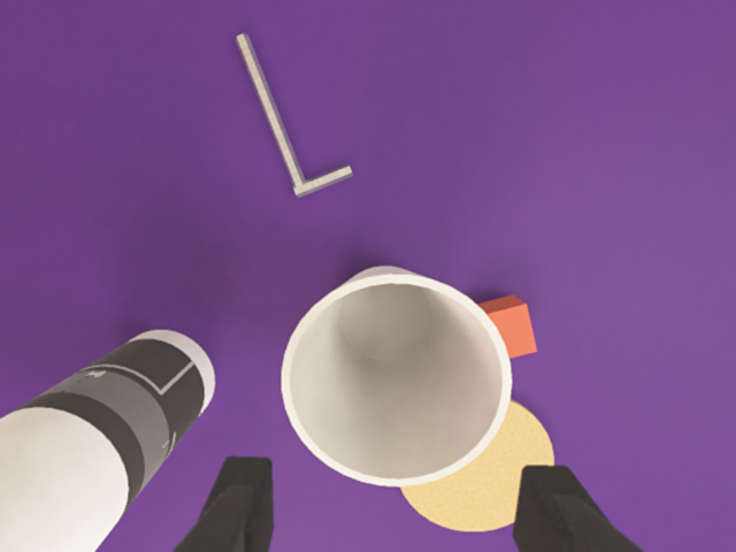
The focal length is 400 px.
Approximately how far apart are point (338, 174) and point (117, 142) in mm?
123

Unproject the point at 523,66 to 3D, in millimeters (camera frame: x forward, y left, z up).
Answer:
(203, -76, 105)

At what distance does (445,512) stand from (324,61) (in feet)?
0.885

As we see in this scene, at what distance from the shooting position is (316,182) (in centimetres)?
20.8

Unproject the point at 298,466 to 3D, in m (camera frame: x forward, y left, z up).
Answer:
(0.249, 0.045, -0.120)

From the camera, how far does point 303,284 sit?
0.225 metres

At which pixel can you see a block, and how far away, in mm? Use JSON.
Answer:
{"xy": [511, 324], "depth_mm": 210}

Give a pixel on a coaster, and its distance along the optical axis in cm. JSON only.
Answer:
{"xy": [485, 477], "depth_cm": 24.5}

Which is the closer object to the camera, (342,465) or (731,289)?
(342,465)

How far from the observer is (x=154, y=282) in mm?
225

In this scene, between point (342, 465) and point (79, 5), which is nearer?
point (342, 465)

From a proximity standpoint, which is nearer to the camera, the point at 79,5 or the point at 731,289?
the point at 79,5

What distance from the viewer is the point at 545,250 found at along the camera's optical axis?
0.222 meters

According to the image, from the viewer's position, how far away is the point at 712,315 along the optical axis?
0.751ft

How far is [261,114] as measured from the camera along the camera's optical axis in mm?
207

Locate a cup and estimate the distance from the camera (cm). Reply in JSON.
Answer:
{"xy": [396, 378], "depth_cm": 21.2}

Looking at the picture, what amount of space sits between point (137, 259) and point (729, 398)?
347mm

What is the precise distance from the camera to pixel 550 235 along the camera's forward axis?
0.220 m

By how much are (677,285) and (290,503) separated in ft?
0.856

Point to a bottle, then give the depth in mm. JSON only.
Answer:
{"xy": [68, 454], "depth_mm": 130}

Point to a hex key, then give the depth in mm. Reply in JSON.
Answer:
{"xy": [280, 129], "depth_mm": 203}

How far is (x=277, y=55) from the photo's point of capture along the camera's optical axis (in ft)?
0.661
